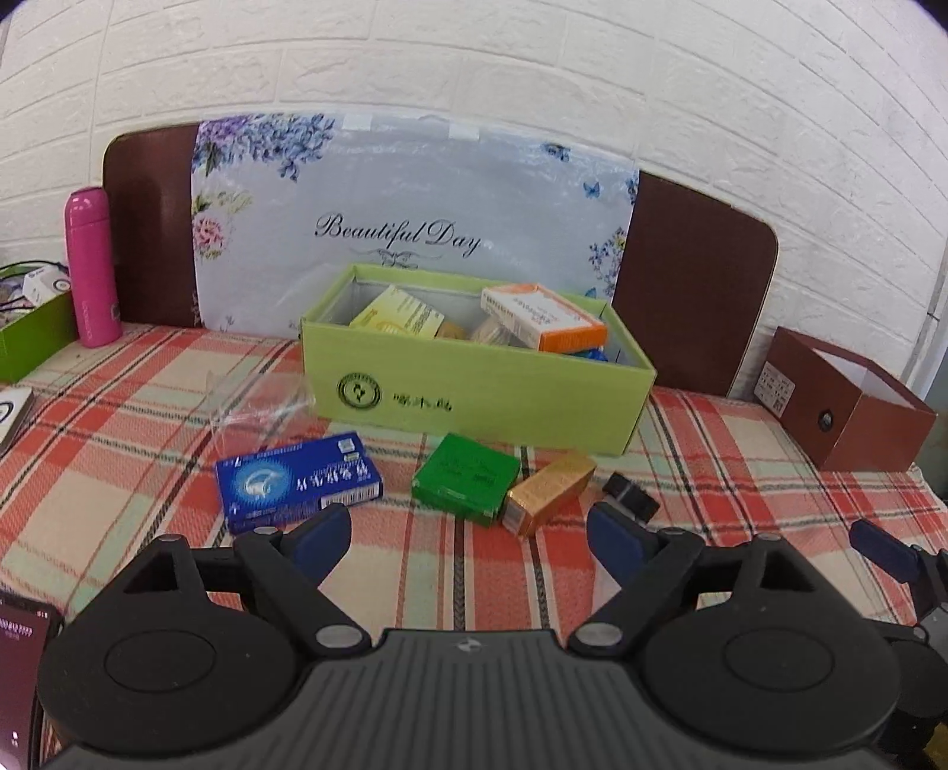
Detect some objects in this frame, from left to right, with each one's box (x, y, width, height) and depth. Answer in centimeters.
1. clear plastic container: [204, 373, 114, 87]; 34.1 cm
2. blue box: [214, 432, 169, 102]; 26.3 cm
3. green box: [301, 264, 355, 191]; 33.6 cm
4. yellow box: [349, 285, 95, 54]; 40.2 cm
5. green box: [411, 434, 109, 92]; 29.8 cm
6. clear plastic container: [469, 315, 44, 31]; 39.5 cm
7. orange and white box: [481, 284, 126, 69]; 35.8 cm
8. brown box: [502, 452, 95, 85]; 27.3 cm

